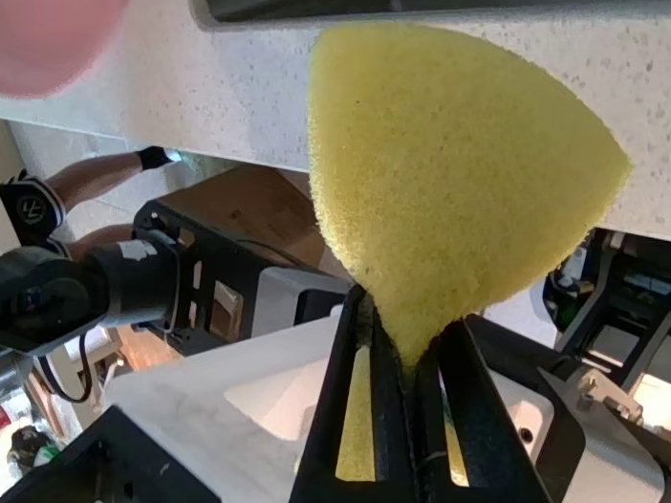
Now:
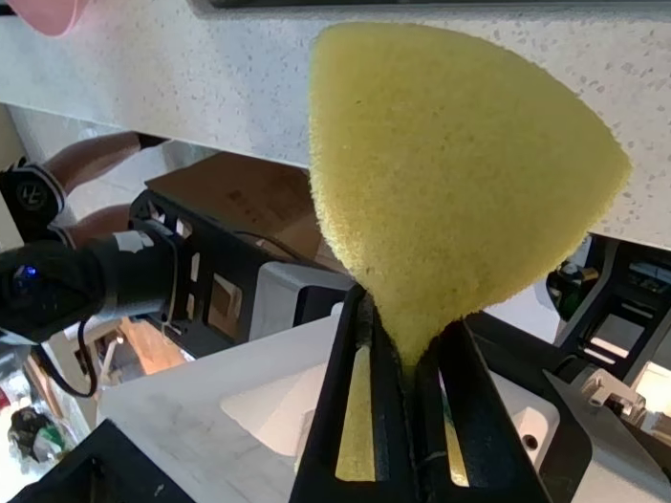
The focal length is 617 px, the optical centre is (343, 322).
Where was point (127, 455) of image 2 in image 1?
[133, 437]
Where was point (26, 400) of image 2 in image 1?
[27, 418]
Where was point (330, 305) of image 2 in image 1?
[330, 307]
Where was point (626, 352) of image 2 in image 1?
[622, 362]
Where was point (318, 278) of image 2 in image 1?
[318, 282]
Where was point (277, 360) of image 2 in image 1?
[279, 356]
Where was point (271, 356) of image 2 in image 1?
[273, 351]
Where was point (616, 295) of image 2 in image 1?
[611, 306]
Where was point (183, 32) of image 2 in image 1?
[188, 45]
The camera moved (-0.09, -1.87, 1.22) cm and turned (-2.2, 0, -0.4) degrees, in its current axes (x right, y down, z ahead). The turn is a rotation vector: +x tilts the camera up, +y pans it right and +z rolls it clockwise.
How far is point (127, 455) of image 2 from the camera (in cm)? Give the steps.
Same point in image 1: (133, 437)
Lens distortion: small
With the camera's turn undone = (133, 437) rotated by (2.2, 0, 0.4) degrees = (134, 411)
Disparity in y = 411 − 455 = -44 px
Pixels from centre = 411 − 322 = 89 px
Depth = (focal length × move down − pixels from centre × move ahead) ÷ disparity = (617 × (-1.87) − 89 × 1.22) ÷ (-44) = (-1153.79 − 108.58) ÷ (-44) = -1262.37 ÷ (-44) = 28.7 cm
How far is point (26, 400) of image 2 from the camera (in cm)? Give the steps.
Same point in image 1: (27, 418)
Lens distortion: small
With the camera's turn undone = (27, 418) rotated by (2.2, 0, 0.4) degrees = (28, 392)
Disparity in y = 392 − 400 = -8 px, too small to triangulate
Estimated depth ≈ 165.8 cm
